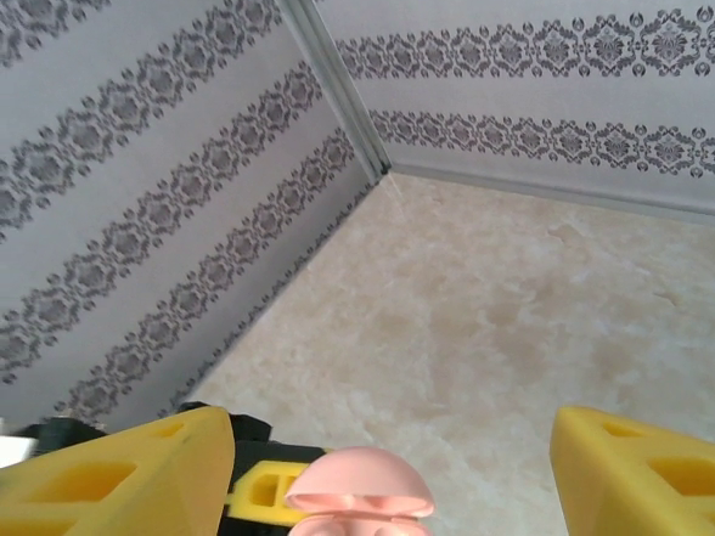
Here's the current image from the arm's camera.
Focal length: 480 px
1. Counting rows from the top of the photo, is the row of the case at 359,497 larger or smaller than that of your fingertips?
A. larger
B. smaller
A
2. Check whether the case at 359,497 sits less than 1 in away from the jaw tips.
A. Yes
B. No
B
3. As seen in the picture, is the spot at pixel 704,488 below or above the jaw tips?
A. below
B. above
A
